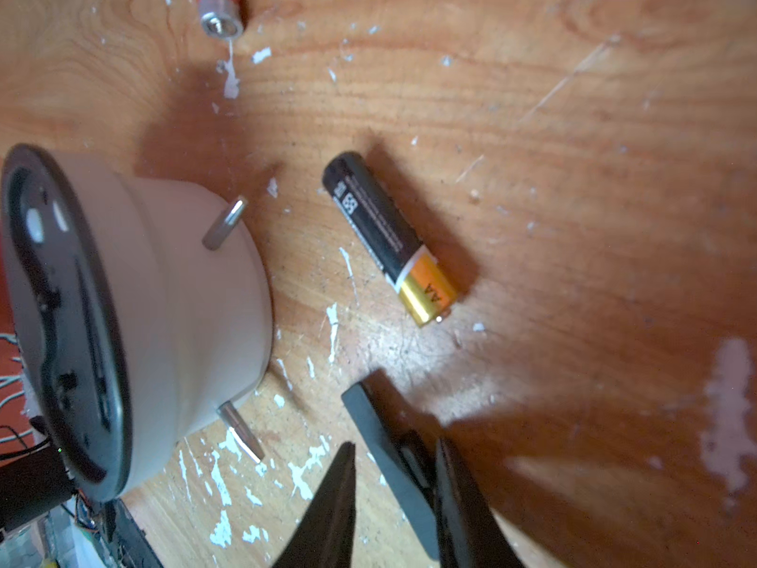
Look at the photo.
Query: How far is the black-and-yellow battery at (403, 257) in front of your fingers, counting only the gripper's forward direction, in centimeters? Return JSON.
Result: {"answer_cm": 1.1}
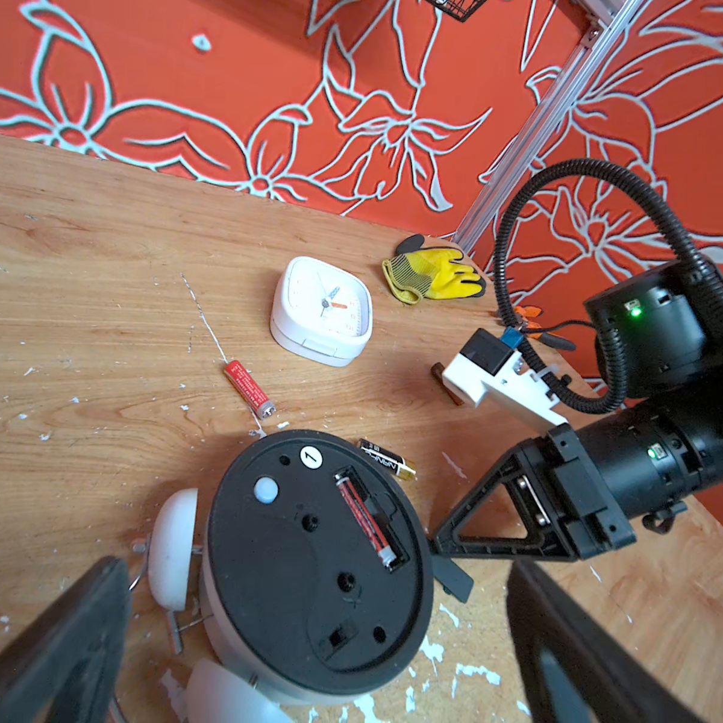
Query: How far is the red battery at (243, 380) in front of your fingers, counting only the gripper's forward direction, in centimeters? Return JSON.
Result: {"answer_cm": 19.8}
